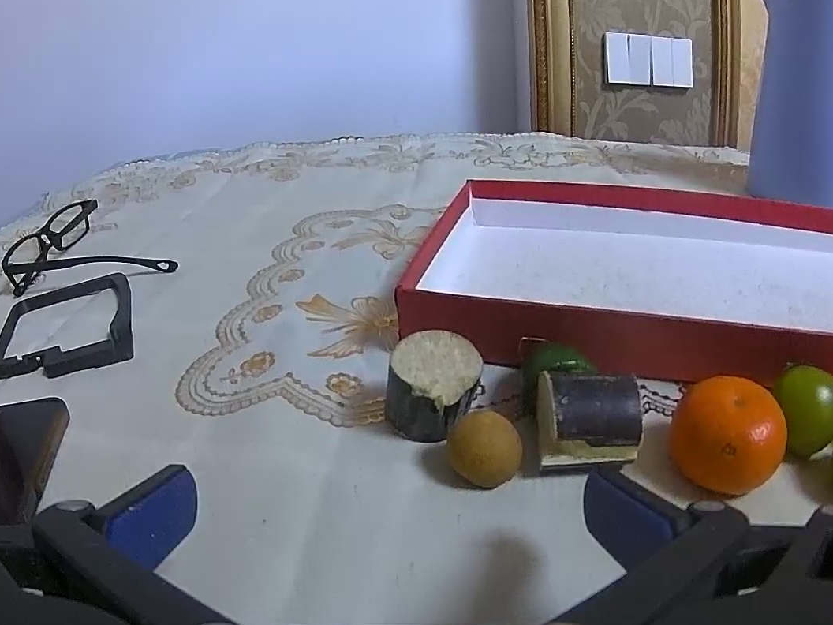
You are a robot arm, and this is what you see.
After a left-right flip of the image, is the small yellow-brown fruit at (484, 446) to the left or right of the blue kettle?
Options: right | left
right
Suppose the image were accidentally flipped horizontally. Would the small yellow-brown fruit at (484, 446) then show up to the left or right of the blue kettle?
Options: left | right
right
If a portrait-mode effect kept the foreground crisp and blurred the background, which of the small yellow-brown fruit at (484, 446) or the blue kettle would end up sharper?
Options: the small yellow-brown fruit | the blue kettle
the small yellow-brown fruit
A robot reported the blue kettle as the more distant object compared with the small yellow-brown fruit at (484, 446). Was that report accurate?
Options: yes | no
yes
